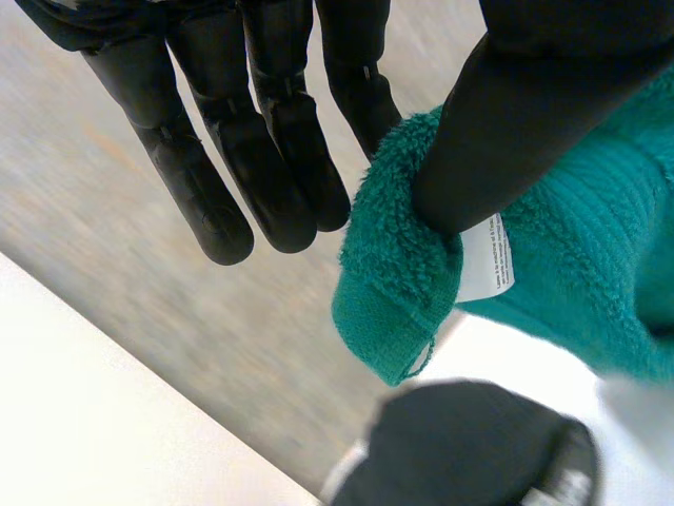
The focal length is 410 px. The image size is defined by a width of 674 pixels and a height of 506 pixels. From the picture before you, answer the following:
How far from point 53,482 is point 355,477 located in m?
0.280

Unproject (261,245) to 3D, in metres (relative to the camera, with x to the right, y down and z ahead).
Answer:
(-0.119, -0.018, 0.648)

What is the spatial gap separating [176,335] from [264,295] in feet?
0.489

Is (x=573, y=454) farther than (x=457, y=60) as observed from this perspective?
No

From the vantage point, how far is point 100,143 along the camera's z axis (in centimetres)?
61.0

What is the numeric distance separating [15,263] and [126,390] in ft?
0.870

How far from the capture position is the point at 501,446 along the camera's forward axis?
0.373 meters

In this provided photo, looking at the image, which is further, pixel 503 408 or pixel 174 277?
pixel 174 277

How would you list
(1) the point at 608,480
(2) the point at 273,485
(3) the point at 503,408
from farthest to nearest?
1. (2) the point at 273,485
2. (3) the point at 503,408
3. (1) the point at 608,480

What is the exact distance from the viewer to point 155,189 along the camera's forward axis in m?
0.624

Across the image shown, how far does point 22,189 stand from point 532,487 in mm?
734

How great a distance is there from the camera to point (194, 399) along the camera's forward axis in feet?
2.119

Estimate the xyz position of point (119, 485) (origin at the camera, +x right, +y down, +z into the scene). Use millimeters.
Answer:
(-218, 228, 409)

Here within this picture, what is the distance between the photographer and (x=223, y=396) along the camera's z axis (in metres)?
0.654

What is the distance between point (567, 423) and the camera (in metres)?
0.347

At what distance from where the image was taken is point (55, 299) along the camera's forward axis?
1.953 feet

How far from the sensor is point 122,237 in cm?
62.1

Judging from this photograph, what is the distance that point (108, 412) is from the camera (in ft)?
1.582

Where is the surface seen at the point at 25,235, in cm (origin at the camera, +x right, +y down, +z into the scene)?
(-46.0, -3.1, 60.3)

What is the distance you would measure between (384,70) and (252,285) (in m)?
0.402

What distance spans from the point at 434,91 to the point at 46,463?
69.2cm

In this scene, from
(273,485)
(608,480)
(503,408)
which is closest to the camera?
(608,480)
